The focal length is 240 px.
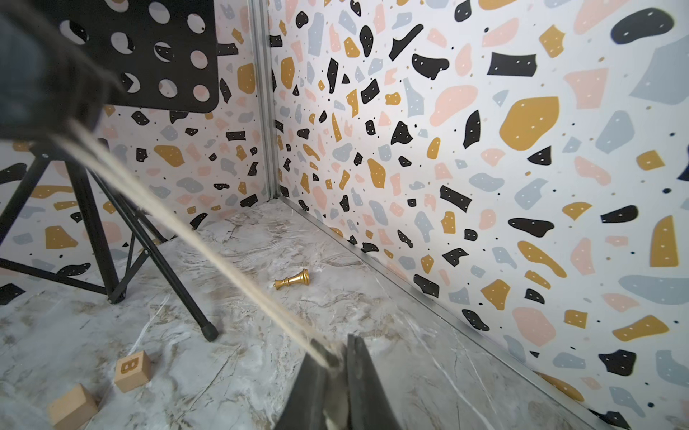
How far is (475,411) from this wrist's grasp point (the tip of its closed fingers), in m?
0.363

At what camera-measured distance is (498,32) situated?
0.300m

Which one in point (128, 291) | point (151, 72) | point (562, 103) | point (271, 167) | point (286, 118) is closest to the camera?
point (562, 103)

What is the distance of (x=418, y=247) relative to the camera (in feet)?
1.589

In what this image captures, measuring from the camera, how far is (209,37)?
359 mm

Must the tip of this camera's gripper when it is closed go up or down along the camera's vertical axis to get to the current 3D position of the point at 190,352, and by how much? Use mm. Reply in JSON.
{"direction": "down", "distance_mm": 146}

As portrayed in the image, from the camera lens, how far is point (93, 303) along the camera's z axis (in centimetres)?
41.9

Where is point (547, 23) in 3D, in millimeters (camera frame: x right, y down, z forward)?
(234, -200, 270)

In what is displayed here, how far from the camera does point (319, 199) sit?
654mm

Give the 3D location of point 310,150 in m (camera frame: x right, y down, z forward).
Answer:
(-0.073, -0.150, 0.612)

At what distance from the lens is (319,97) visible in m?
0.534

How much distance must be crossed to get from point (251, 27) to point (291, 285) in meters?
0.563

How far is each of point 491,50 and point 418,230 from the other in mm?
282

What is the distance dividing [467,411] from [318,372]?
1.241ft

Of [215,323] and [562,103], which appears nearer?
[562,103]

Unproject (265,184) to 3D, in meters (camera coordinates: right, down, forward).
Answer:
(-0.234, -0.086, 0.764)

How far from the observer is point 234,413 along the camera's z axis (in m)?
0.311

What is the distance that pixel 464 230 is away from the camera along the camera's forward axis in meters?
0.411

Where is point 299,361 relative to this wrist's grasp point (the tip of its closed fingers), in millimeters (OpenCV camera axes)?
(-61, 160, 272)

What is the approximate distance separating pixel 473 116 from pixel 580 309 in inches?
11.38

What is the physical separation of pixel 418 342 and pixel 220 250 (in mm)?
444

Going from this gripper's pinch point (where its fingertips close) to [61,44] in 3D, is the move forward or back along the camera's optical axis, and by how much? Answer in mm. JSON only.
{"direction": "back", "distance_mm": 55}

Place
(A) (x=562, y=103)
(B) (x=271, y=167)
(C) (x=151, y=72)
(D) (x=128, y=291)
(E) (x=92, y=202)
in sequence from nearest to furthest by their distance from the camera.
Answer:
1. (A) (x=562, y=103)
2. (C) (x=151, y=72)
3. (E) (x=92, y=202)
4. (D) (x=128, y=291)
5. (B) (x=271, y=167)

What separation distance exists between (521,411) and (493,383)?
0.129 ft

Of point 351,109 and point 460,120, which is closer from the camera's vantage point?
point 460,120

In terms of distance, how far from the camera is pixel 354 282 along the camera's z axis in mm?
500

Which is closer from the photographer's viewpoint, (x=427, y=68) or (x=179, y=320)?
(x=427, y=68)
